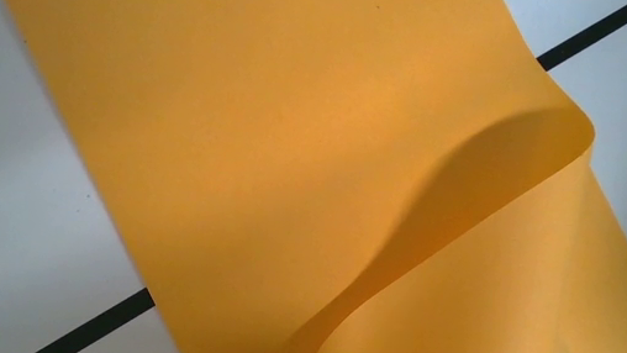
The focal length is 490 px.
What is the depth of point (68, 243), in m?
0.093
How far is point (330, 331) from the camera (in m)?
0.099
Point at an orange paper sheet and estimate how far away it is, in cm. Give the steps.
Position in the image: (336, 157)
Edge pixels: (165, 316), (578, 110)
Size in the image = √((578 - 165)² + (316 - 110)²) = 462 px
Real size ≈ 10.2 cm
Distance = focal length × real size / size in the image = 490 × 10.2 / 462 = 10.8 cm
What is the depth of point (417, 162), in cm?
10.5
